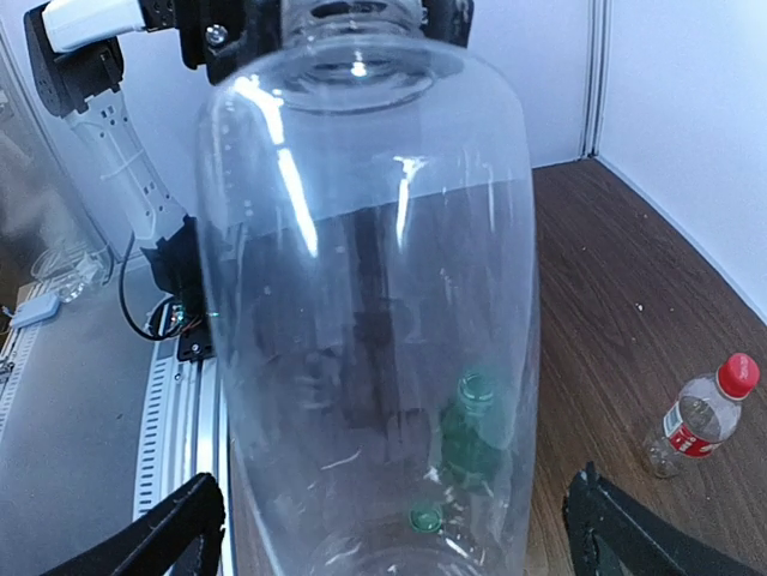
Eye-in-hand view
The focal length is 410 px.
Sideways direction to move the gripper toward the cap located at [738, 372]?
right

Tell me which way the small bottle located at [704, 414] should move sideways to be centred in the frame.
left

